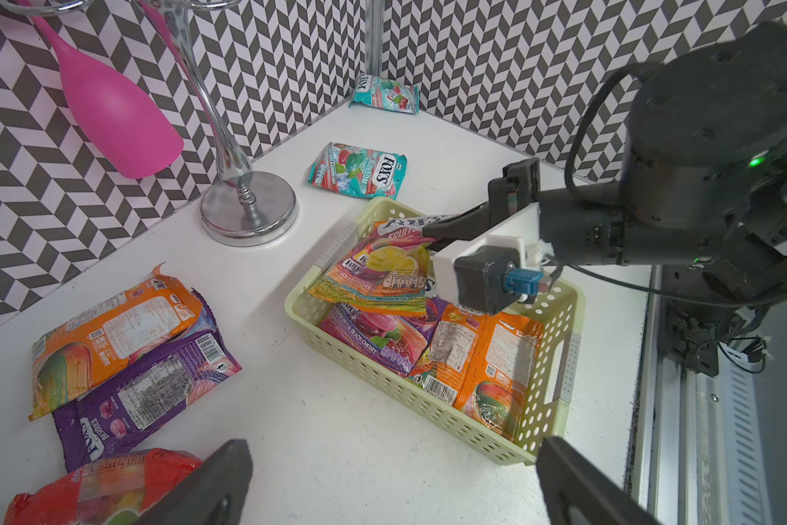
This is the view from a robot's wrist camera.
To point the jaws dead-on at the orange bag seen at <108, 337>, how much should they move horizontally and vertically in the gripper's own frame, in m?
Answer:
left by 0.290 metres / down by 0.118 metres
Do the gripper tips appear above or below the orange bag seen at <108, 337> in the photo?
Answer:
below
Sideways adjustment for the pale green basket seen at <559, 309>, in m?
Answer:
right by 0.226 metres
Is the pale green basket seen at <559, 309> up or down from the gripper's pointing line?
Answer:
down
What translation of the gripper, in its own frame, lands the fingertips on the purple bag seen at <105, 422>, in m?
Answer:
left by 0.275 metres / down by 0.176 metres / forward by 0.146 metres
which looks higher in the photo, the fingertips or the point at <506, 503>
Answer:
the fingertips
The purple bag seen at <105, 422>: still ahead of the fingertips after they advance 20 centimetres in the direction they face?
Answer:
no
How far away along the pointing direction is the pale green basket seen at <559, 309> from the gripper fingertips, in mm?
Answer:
roughly 256 millimetres
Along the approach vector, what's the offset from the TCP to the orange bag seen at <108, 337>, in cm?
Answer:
roughly 19.8 centimetres
